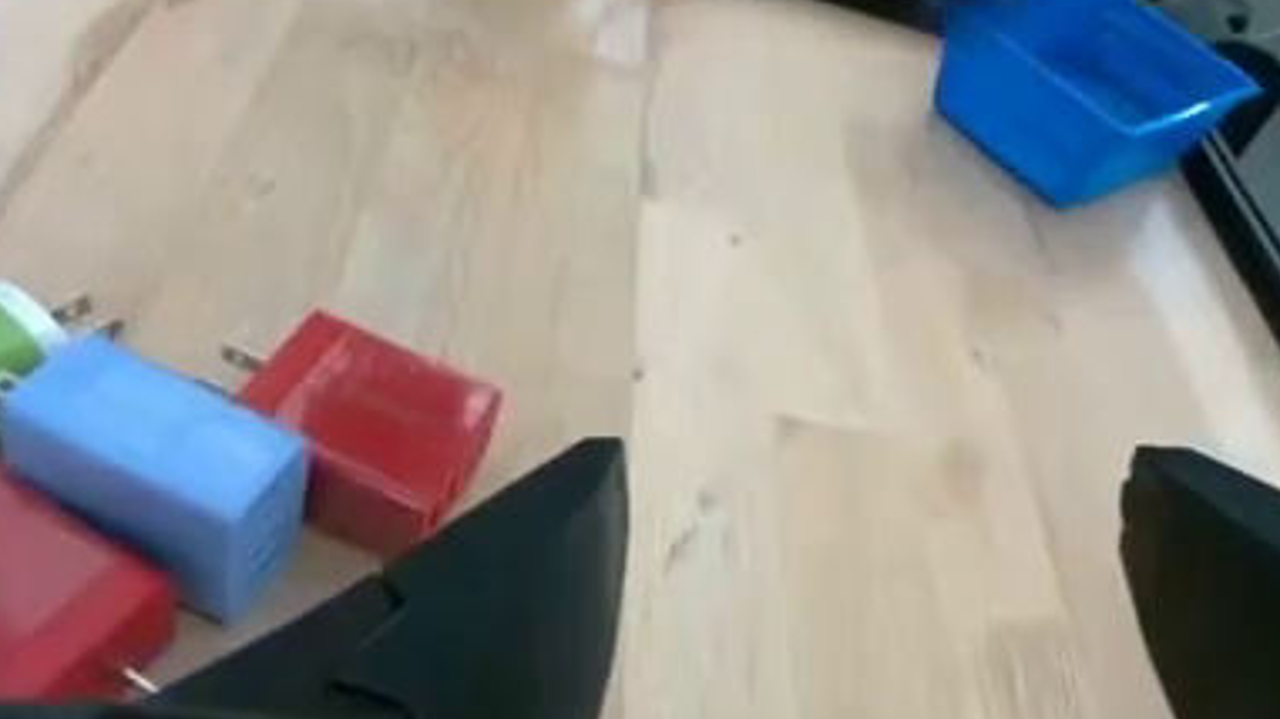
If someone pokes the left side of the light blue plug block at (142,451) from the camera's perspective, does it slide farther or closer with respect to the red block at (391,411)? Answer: closer
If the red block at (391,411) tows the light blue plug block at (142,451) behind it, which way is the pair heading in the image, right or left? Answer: right
